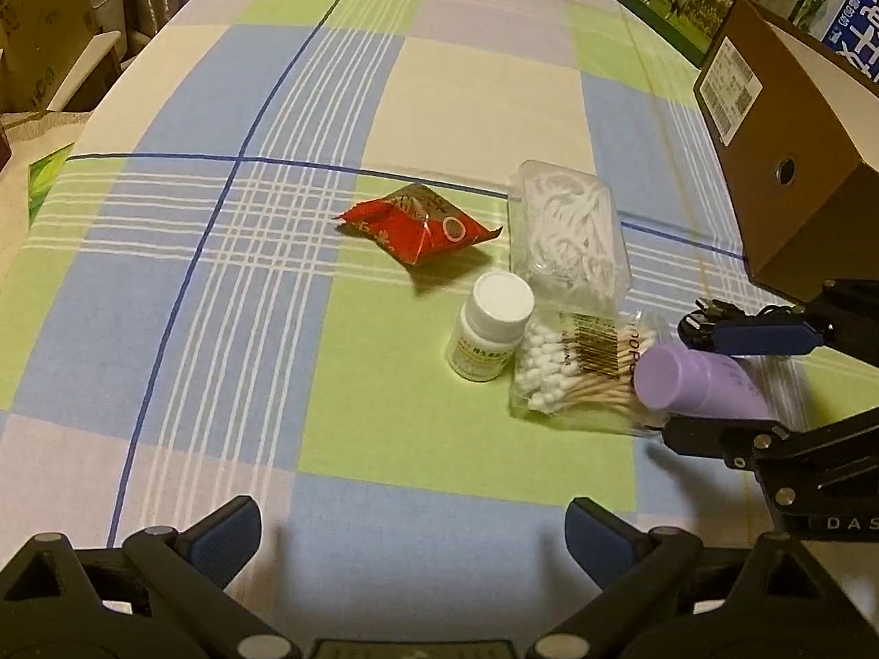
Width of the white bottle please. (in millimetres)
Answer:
26
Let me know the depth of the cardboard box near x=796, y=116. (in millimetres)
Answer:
223
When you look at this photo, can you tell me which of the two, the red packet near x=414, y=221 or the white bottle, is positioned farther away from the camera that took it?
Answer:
red packet
